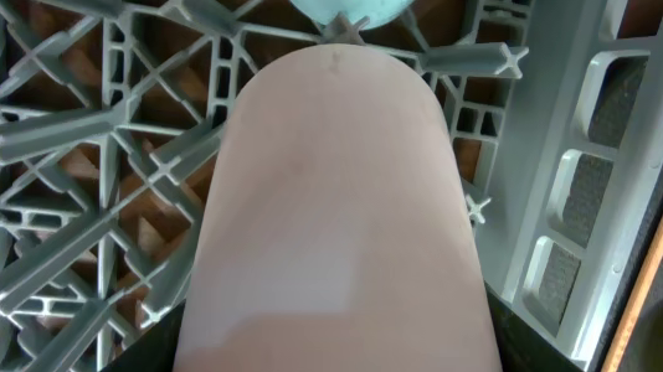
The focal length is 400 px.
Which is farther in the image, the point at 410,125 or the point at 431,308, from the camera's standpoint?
the point at 410,125

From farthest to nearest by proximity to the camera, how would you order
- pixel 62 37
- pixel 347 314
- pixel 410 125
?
pixel 62 37 → pixel 410 125 → pixel 347 314

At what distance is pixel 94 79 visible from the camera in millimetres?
202

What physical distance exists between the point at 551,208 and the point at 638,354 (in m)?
0.195

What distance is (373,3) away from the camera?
0.145 meters

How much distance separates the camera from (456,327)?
0.235ft

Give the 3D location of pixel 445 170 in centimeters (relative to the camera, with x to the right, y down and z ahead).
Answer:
(2.8, -0.4, 9.7)

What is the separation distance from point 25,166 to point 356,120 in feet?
0.639

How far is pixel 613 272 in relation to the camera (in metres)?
0.143

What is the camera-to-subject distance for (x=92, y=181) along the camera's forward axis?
0.216 meters

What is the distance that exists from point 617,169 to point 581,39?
0.060 m

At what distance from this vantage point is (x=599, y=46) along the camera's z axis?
153mm

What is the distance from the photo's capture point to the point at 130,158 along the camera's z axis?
0.645 feet

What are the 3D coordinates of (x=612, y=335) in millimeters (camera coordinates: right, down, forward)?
(196, 104, 277)

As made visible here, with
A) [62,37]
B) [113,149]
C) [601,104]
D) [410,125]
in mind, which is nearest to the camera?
[410,125]

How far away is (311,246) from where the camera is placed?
0.075 meters

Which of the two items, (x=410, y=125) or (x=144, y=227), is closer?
(x=410, y=125)

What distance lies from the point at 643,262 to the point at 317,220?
0.281m

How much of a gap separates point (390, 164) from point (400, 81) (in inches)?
1.22

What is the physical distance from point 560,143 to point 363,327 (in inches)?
5.70

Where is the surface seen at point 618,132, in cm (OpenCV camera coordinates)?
(17.1, -3.2, 23.3)

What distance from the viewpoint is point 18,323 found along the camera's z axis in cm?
21.9

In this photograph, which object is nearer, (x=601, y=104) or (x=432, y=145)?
(x=432, y=145)
